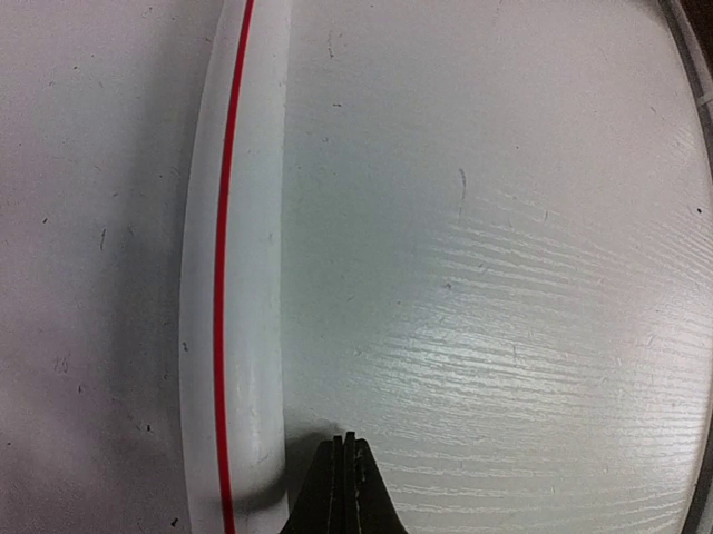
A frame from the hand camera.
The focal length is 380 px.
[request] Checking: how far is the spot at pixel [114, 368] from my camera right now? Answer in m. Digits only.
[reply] 0.096
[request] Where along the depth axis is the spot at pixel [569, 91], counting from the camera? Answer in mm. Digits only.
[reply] 134
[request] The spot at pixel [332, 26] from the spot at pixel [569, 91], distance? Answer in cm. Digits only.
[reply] 10.4
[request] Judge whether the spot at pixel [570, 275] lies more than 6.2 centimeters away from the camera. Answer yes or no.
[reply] yes
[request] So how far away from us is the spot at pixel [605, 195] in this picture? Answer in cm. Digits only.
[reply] 12.3
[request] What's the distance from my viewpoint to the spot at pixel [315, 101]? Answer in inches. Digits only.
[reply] 4.7
